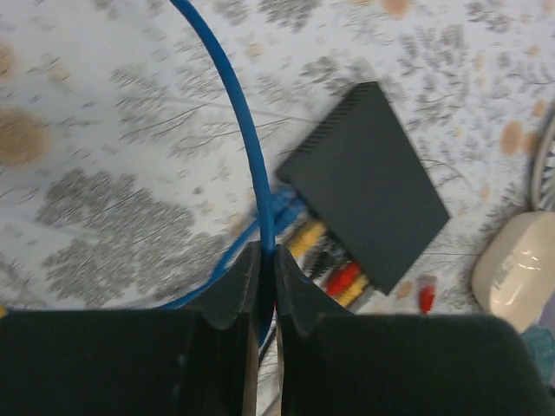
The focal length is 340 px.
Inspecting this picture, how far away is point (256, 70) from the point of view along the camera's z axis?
229 mm

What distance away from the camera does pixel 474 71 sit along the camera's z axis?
326 mm

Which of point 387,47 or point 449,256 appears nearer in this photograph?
point 387,47

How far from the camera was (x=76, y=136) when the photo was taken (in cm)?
19.2

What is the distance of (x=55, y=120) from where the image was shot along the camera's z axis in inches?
7.33

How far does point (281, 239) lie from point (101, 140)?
0.142 meters

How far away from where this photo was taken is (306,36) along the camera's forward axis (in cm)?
24.0

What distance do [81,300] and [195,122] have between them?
0.135 metres

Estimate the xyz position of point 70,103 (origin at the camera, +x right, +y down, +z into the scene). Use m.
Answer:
(-0.111, -0.060, 0.187)

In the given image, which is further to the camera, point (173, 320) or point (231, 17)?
point (231, 17)

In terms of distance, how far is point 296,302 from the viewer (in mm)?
84

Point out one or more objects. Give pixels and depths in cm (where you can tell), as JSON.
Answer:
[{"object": "blue cable", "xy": [244, 130]}, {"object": "switch", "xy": [363, 183], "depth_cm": 26.3}, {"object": "blue plug", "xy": [282, 204], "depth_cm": 24.6}]

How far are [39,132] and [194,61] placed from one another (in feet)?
0.320

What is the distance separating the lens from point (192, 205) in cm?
23.2

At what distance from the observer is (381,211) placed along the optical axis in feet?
0.913

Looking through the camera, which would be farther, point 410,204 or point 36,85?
point 410,204

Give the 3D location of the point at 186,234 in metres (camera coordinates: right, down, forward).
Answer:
(-0.058, 0.016, 0.235)

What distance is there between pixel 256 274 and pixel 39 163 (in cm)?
15.4
